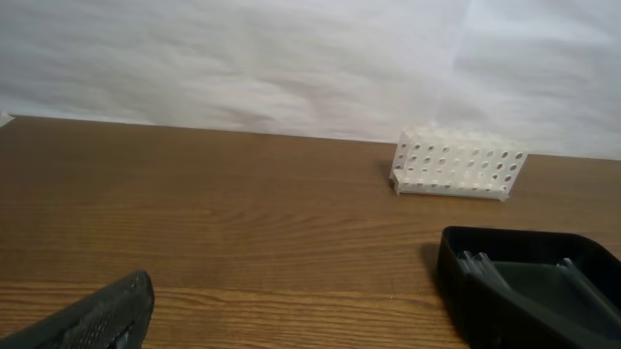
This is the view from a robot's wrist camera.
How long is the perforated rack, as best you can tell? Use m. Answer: I'd guess 0.188m.
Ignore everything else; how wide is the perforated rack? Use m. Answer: 0.098m, roughly.
